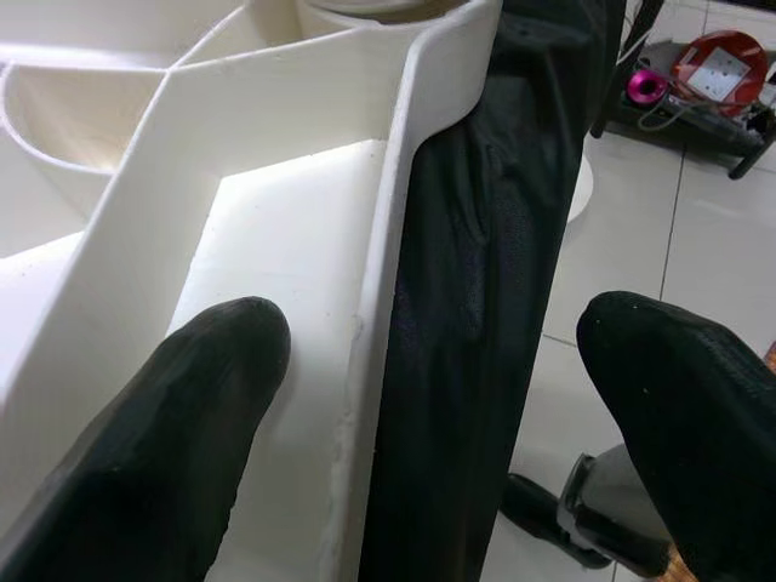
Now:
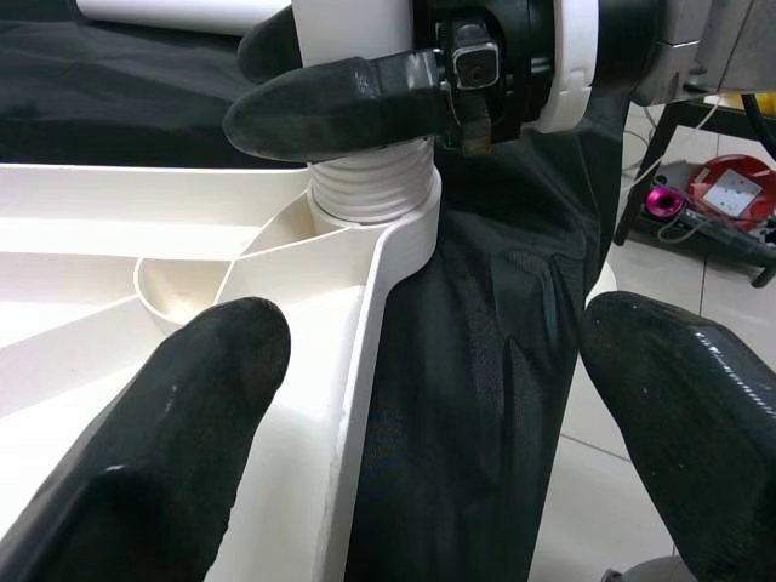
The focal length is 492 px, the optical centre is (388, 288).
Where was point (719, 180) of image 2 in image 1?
[706, 60]
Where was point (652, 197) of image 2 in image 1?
[635, 81]
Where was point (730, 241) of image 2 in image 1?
[712, 129]
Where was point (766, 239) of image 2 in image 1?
[748, 125]
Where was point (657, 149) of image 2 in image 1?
[644, 22]
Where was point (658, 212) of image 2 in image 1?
[640, 99]
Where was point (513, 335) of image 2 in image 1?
[496, 159]
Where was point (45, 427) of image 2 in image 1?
out of view
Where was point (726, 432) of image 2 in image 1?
on the gripper
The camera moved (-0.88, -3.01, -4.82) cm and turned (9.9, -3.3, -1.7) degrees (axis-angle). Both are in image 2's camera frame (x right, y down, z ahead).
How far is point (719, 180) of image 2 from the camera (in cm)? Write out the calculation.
In image 1: (706, 60)
Lens distortion: small
With the camera's turn undone = (706, 60) rotated by (-9.9, 3.3, 1.7) degrees = (732, 159)
Parallax in y = 159 - 180 = -21 px
Pixels from centre = 159 - 288 = -129 px
Depth = (focal length * move down - pixels from centre * move ahead) / parallax = (492 * (-3.01) - (-129) * (-4.82)) / (-21) = (-1480.92 - 621.78) / (-21) = -2102.7 / (-21) = 100.1 cm
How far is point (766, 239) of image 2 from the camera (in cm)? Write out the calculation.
In image 1: (748, 125)
Lens distortion: too large to triangulate
Depth by eye: about 97.5 cm
